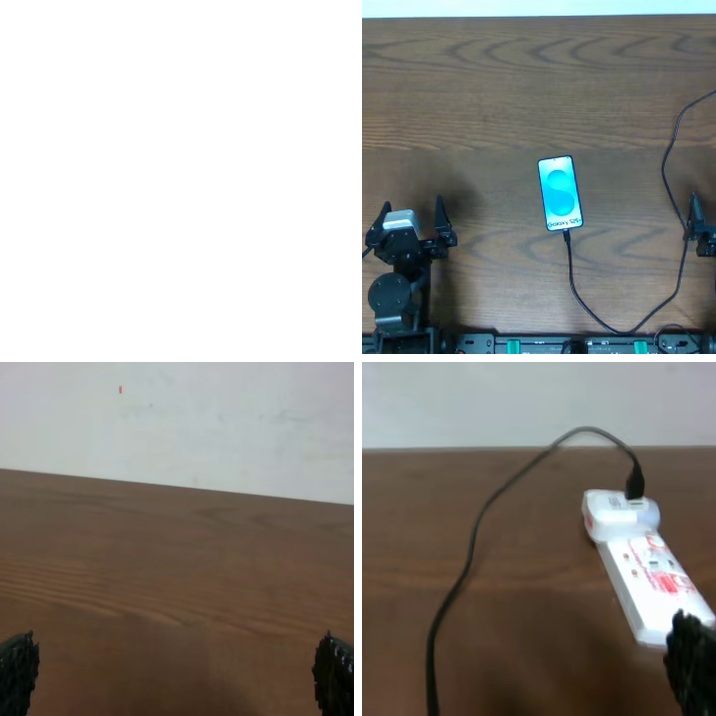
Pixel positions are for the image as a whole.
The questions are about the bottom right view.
The side offset from the fingertips to the socket near (645, 563) works out to 13.1 centimeters right.
Along the gripper's pointing direction, the socket near (645, 563) lies ahead of the fingertips by 18.7 centimeters.
